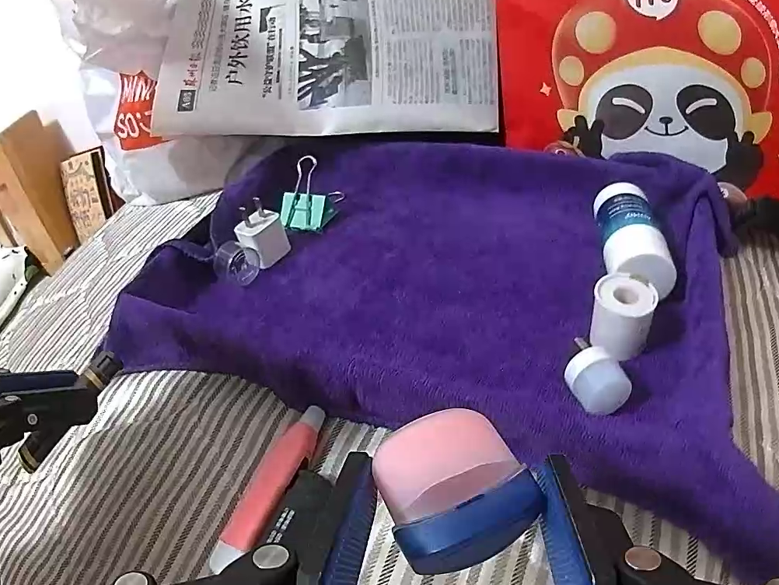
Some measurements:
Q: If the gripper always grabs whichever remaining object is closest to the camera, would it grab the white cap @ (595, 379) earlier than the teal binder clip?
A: Yes
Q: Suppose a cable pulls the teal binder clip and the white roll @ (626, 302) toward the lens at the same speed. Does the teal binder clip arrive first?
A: No
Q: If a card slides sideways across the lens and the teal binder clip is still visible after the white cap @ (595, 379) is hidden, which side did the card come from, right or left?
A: Right
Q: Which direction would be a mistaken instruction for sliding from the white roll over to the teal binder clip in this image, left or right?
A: Right
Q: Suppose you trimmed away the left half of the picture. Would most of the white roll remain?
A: Yes
